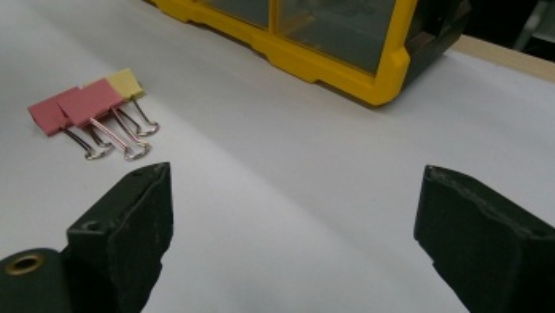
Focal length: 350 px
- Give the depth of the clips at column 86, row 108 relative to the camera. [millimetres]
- 263 mm from the camera.
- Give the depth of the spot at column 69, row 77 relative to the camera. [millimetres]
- 329 mm from the camera.
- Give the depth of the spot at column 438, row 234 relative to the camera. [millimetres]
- 93 mm from the camera.
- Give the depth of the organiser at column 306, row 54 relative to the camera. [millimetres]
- 319 mm from the camera.
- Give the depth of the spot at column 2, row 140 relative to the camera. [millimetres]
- 263 mm from the camera.
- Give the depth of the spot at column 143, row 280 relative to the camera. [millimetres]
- 79 mm from the camera.
